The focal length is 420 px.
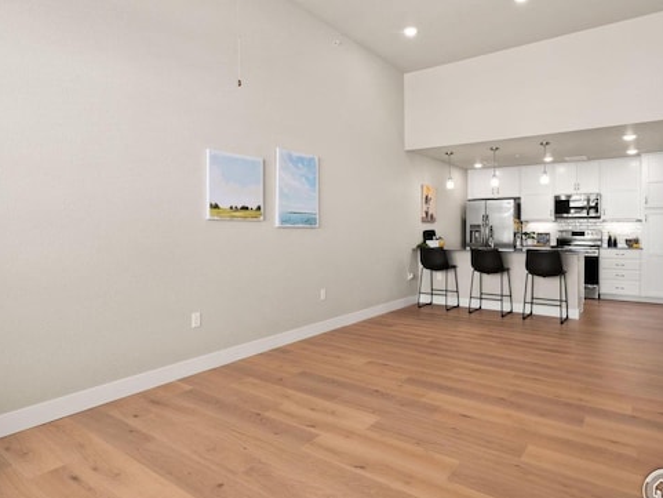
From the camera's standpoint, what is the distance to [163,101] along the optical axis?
3352mm

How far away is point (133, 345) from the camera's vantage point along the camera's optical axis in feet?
10.6

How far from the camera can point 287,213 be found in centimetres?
434

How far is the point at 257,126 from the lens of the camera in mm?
4058

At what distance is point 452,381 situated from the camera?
316 cm

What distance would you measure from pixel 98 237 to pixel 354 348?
7.88 ft

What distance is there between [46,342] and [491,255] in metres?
4.81

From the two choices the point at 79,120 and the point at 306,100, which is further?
the point at 306,100

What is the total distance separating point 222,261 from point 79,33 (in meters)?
1.89

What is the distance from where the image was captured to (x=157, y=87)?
332cm

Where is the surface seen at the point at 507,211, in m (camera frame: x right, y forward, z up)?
(3.33, 7.60, 0.70)

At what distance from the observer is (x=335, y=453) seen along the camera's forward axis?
220 centimetres

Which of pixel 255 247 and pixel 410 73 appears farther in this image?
pixel 410 73

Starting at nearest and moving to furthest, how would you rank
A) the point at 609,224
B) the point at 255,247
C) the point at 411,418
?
the point at 411,418
the point at 255,247
the point at 609,224

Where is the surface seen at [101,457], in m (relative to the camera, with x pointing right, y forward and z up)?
(-1.18, 2.31, -1.08)

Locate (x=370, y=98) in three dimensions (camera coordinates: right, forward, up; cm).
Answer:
(53, 555, 200)

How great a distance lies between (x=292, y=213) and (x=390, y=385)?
207 centimetres

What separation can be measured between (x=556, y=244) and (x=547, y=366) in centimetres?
467

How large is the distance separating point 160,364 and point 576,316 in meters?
4.87

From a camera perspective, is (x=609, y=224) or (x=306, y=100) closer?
(x=306, y=100)

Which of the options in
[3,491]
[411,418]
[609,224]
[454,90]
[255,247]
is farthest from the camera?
[609,224]

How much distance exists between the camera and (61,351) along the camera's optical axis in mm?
2882

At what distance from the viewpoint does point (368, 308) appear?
5.56 m
